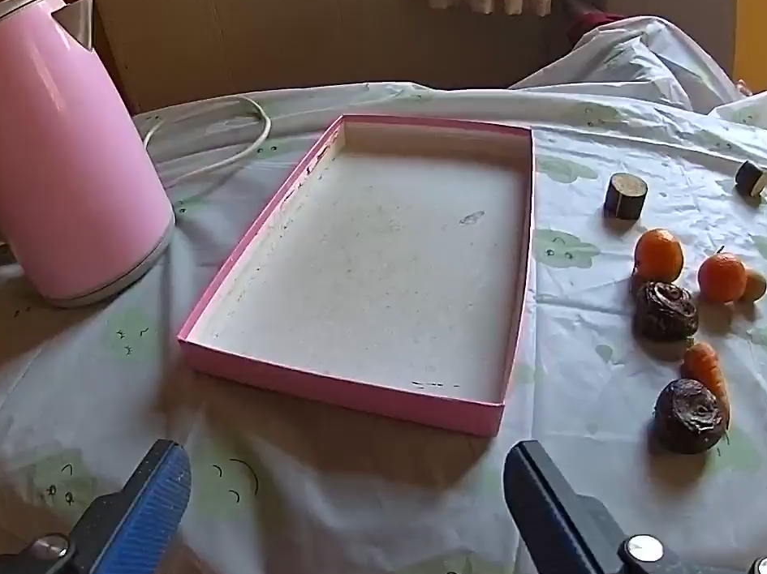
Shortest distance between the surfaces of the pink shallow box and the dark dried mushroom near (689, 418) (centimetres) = 9
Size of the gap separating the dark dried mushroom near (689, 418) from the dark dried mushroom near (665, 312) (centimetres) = 5
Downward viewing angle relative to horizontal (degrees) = 43
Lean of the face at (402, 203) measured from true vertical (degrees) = 89
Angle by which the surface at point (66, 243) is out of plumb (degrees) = 6
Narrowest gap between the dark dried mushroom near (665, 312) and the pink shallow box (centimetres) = 8
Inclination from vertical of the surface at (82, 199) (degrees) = 6
